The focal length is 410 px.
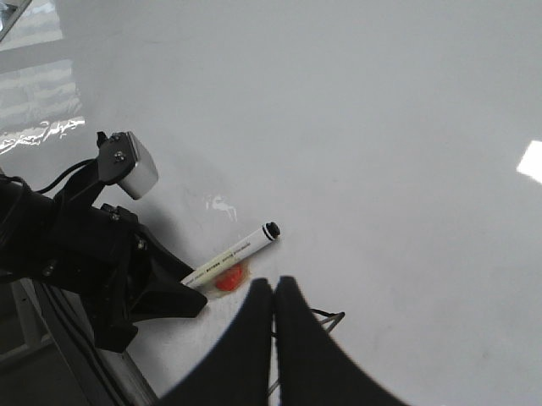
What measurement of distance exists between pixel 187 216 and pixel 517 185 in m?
0.29

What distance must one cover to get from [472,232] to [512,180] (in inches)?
1.83

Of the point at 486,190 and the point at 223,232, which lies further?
the point at 223,232

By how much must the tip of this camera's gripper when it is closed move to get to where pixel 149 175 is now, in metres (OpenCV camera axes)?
(-0.087, -0.045, 0.169)

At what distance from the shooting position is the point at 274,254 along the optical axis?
0.36 metres

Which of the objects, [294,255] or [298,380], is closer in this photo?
[298,380]

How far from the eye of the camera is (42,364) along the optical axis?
4.102 ft

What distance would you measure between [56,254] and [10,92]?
46.8 centimetres

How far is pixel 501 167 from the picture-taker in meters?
0.30

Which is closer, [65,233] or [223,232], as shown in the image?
[65,233]

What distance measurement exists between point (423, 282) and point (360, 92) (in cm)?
17.4

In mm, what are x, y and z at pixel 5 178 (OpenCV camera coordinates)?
(-176, -11, 273)

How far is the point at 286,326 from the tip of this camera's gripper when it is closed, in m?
0.03

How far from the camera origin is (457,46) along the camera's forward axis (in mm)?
348

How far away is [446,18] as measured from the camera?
0.36m

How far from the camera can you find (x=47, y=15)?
659 millimetres

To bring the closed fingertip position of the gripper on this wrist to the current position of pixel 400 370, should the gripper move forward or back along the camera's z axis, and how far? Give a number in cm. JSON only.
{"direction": "forward", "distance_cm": 17.5}

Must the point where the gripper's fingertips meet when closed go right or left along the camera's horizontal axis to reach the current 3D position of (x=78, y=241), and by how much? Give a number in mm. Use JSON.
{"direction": "left", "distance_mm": 137}

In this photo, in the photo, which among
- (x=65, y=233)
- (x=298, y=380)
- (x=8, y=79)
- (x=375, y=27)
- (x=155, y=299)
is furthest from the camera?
(x=8, y=79)

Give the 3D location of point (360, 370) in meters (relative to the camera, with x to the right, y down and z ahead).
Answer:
(0.014, 0.030, 0.070)

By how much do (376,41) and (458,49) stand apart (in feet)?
0.24

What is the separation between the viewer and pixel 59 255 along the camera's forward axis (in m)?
0.29

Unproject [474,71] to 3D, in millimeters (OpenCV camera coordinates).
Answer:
(160, -98, 335)

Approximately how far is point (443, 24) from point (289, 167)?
18.1 centimetres

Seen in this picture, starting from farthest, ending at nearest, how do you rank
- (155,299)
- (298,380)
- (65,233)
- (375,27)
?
(375,27) > (155,299) > (65,233) > (298,380)

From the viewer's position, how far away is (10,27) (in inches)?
27.33

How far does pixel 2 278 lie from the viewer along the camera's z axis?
0.30 meters
